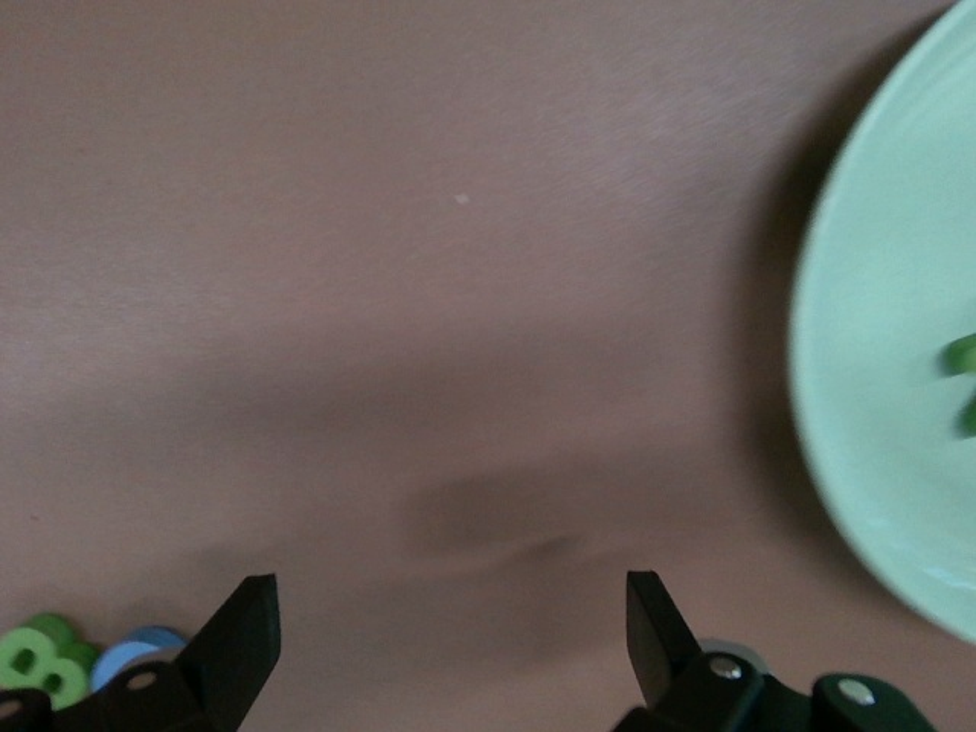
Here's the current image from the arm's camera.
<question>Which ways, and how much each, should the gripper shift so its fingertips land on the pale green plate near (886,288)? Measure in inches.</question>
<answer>right 4.8; up 3.2; forward 0.4</answer>
